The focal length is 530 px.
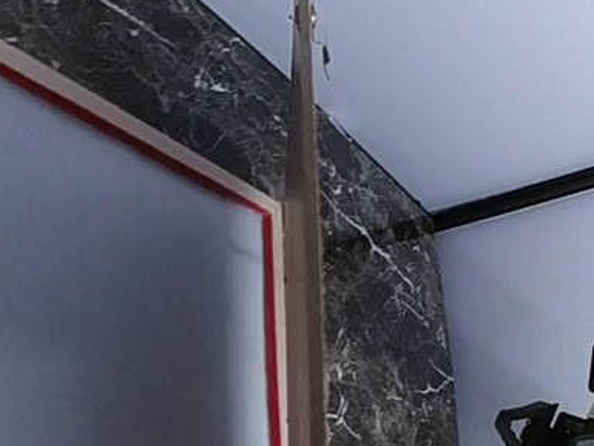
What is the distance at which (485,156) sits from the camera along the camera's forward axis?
0.833 m

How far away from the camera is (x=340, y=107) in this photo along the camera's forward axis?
0.703 meters

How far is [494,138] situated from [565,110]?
123 mm

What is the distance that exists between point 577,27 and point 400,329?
1.500ft

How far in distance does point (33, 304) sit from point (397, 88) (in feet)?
1.772

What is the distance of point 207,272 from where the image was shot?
1.297ft

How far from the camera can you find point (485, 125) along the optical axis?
0.754 meters

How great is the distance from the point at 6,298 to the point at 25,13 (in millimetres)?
191

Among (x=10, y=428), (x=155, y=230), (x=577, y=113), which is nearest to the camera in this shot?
(x=10, y=428)

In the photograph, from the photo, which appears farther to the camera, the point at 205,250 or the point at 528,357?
the point at 528,357

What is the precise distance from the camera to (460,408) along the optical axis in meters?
0.866

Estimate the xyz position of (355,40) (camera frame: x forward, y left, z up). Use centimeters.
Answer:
(59.2, -6.8, 21.3)

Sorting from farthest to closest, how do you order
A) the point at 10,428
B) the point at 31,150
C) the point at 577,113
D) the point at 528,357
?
1. the point at 528,357
2. the point at 577,113
3. the point at 31,150
4. the point at 10,428

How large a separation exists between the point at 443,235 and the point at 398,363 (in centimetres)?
43.3

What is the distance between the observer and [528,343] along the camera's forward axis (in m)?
0.849

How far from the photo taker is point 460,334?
3.034 feet

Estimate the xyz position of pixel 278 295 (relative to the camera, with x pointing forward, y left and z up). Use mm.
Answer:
(455, 16, -63)

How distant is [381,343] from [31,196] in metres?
0.460

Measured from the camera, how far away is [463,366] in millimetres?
896

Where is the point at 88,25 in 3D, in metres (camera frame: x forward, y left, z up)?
(0.356, 0.155, 0.148)

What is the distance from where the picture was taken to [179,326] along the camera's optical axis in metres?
0.358

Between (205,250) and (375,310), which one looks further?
(375,310)

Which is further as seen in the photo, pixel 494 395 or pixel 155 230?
pixel 494 395
